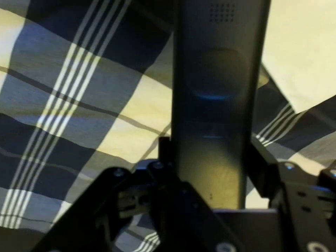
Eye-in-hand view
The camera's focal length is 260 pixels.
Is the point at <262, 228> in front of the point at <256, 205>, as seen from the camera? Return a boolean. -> true
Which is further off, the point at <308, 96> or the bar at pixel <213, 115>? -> point at <308, 96>
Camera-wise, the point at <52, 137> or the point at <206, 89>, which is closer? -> point at <206, 89>
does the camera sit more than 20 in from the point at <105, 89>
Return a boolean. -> false
